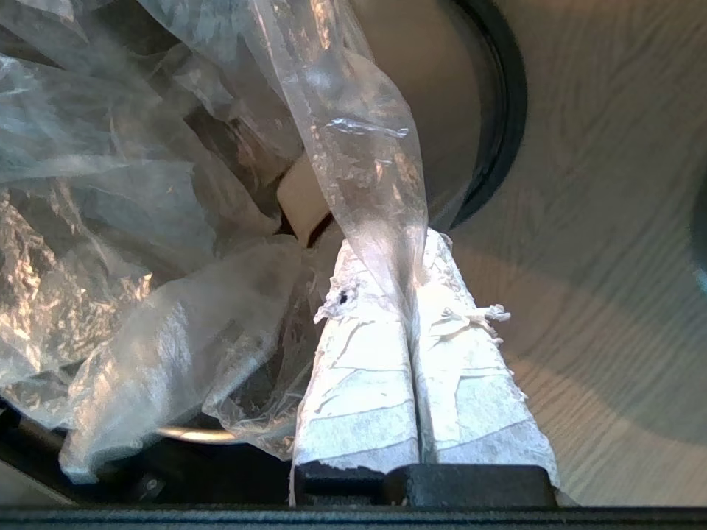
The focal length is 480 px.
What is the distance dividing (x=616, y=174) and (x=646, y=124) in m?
0.043

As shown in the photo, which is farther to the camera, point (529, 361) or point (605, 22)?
point (529, 361)

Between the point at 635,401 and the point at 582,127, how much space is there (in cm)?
26.6

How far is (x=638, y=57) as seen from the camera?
0.361 m

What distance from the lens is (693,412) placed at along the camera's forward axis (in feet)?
1.438

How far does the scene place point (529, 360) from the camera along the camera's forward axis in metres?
0.472

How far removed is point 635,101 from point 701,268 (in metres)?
0.146

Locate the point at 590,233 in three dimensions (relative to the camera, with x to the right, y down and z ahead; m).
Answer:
(0.208, -0.028, 0.415)

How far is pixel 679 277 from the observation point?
403mm

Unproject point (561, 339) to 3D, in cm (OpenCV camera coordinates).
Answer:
(20.1, 7.2, 45.5)

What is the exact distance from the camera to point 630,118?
377 mm

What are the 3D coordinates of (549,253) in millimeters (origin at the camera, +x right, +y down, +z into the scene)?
(179, -11, 432)

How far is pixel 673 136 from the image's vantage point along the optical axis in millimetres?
371

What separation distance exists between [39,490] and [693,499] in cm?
58.9

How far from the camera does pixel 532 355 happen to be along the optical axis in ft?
1.540

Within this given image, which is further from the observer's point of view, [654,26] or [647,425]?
[647,425]

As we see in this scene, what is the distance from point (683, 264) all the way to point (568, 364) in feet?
0.442

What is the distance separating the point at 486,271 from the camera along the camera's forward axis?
457 millimetres

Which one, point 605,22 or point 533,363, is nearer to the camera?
point 605,22

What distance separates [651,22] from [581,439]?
38.4 centimetres

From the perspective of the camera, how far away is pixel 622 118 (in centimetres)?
37.8
